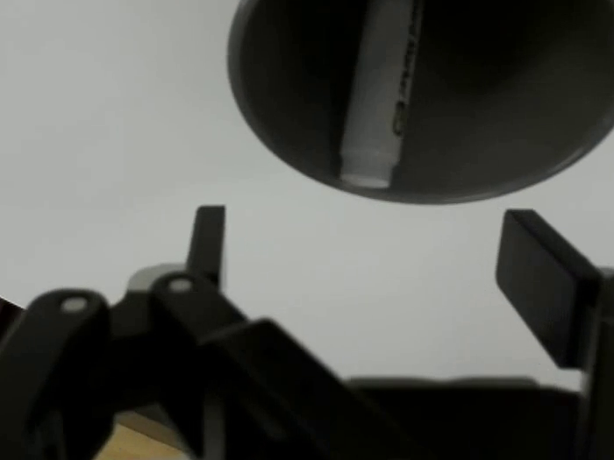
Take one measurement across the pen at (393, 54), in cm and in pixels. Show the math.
Real size ≈ 1.5 cm
Edges: (359, 49), (415, 58)
Size in the image = √((415 - 359)² + (58 - 49)²) = 57 px
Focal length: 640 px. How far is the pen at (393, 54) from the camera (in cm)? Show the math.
Distance from the camera = focal length · real size / size in the image = 640 · 1.5 / 57 = 16.8 cm
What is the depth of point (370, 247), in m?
0.434
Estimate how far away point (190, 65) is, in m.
0.330
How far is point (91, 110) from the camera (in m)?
0.373
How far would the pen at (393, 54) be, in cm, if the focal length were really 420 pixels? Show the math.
Distance from the camera = focal length · real size / size in the image = 420 · 1.5 / 57 = 11.1 cm
